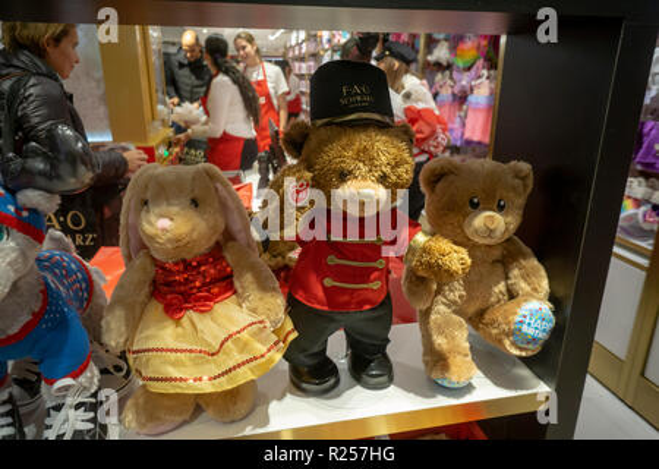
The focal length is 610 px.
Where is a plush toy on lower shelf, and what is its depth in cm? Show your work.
Position in the image: (191, 301)
Edge pixels: (182, 166), (211, 415)
Span in pixels = √((211 − 182)² + (415 − 166)²) = 251 px
True span ≈ 36.3 cm
Distance from the camera = focal length × true span ÷ span in pixels = 610 × 36.3 ÷ 251 = 88.2 cm
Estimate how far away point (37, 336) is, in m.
0.847
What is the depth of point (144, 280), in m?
0.895
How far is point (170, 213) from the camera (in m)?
0.846
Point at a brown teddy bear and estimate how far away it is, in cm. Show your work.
Position in the image: (337, 210)
Edge pixels: (331, 389), (352, 63)
Span in pixels = √((352 − 331)² + (389 − 63)²) = 327 px
True span ≈ 49.9 cm
Distance from the camera = focal length × true span ÷ span in pixels = 610 × 49.9 ÷ 327 = 93.1 cm
